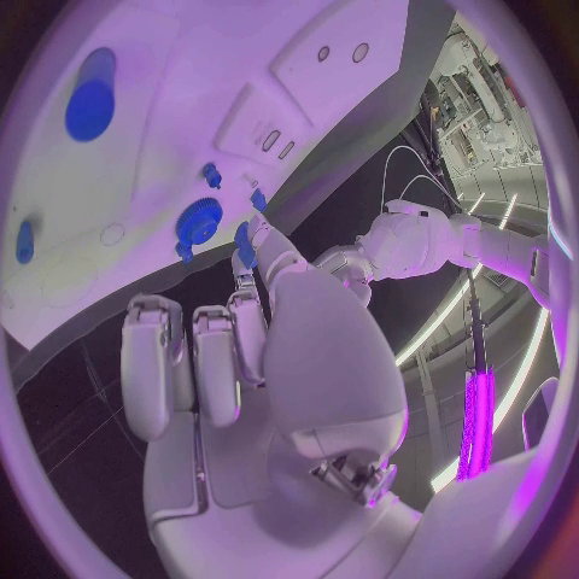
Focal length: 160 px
Estimate how far the surface at (x=355, y=144) lies from the surface at (x=243, y=144) in the physical scene.
A. 0.857 m
B. 0.524 m
C. 0.320 m
=> C. 0.320 m
which of the surface at (x=364, y=191) and the surface at (x=416, y=308) does the camera see from farther away
A. the surface at (x=364, y=191)
B. the surface at (x=416, y=308)
=> B. the surface at (x=416, y=308)
Could you check if the surface at (x=355, y=144) is closer to the camera than 0.53 m?
A. No
B. Yes
=> B. Yes
For this image, is the camera closer to the surface at (x=402, y=310) or not, when compared with the surface at (x=243, y=144)?
A. Yes
B. No
=> B. No
Where along the depth axis is the surface at (x=244, y=134), counting from the camera?
A. 0.117 m
B. 0.057 m
=> A. 0.117 m
How far does the camera sit from the surface at (x=262, y=159)?
A. 0.034 m
B. 0.165 m
C. 0.075 m
=> B. 0.165 m
